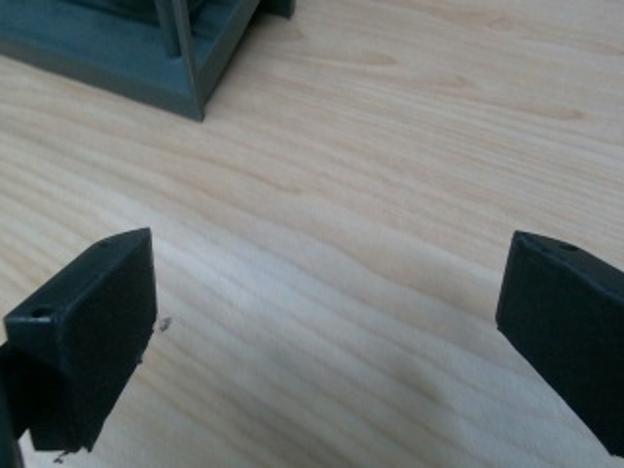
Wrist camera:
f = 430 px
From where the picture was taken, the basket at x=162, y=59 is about 175 millimeters away.
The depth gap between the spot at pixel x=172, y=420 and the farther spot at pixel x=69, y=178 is 47 millimeters.
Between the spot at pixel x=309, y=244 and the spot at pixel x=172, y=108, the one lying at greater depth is the spot at pixel x=172, y=108.
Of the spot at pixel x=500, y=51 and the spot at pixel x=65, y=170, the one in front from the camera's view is the spot at pixel x=65, y=170.
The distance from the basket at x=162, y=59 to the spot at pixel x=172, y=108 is 20 millimeters.
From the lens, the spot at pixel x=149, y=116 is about 181 millimeters away.
